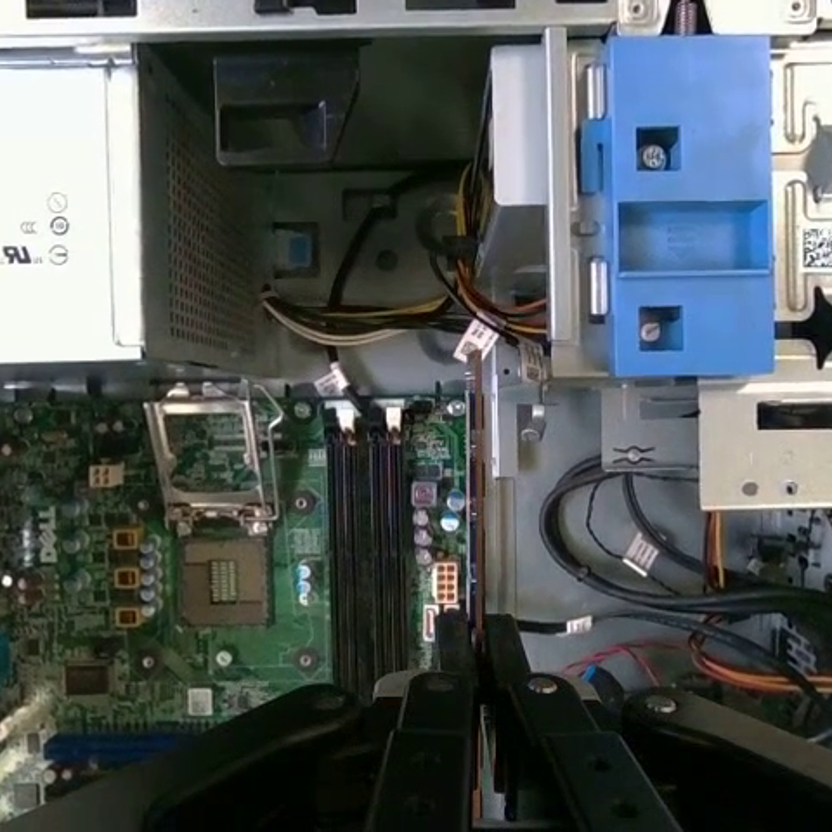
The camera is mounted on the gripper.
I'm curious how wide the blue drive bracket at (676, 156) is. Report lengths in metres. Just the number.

0.041

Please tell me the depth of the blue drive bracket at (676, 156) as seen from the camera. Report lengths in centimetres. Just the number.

16.5

